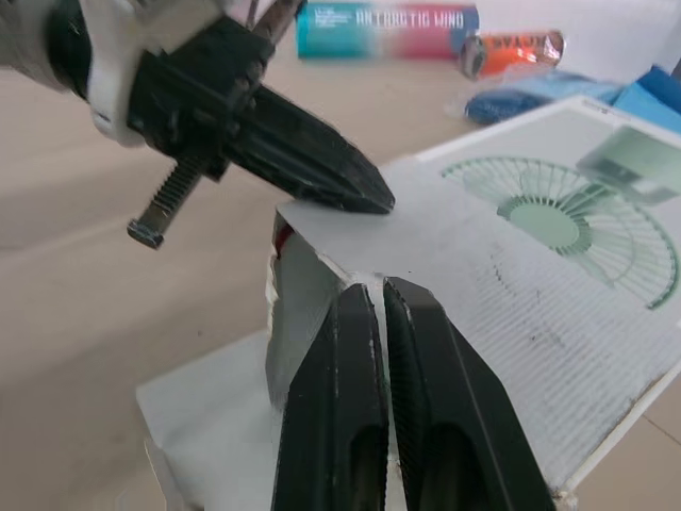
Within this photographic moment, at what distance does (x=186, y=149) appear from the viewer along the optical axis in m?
0.168

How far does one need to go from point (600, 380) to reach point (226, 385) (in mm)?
160

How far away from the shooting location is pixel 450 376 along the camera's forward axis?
0.214 ft

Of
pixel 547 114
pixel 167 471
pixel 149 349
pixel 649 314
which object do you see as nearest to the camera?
pixel 649 314

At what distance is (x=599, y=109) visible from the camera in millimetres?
272

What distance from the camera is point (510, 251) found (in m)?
0.165

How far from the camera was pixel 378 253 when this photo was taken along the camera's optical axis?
15.9cm

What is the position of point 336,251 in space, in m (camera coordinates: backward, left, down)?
(-0.159, 0.002, -0.003)

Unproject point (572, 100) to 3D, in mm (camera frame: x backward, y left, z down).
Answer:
(-281, -157, -108)

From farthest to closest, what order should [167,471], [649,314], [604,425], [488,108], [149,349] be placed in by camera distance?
1. [488,108]
2. [149,349]
3. [167,471]
4. [649,314]
5. [604,425]

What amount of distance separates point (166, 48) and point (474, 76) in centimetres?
45.8

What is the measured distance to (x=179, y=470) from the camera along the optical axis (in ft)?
0.583

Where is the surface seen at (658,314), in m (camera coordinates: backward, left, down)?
(-0.144, -0.110, 0.020)

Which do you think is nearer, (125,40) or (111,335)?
(125,40)

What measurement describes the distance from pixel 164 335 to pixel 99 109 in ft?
0.410

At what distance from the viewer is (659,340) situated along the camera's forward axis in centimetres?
13.6

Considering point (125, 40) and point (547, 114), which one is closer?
point (125, 40)

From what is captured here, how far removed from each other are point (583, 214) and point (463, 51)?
0.415m

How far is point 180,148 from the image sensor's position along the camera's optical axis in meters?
0.166

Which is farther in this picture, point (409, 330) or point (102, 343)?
point (102, 343)

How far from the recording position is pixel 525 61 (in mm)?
506

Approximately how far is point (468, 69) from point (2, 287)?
0.512m
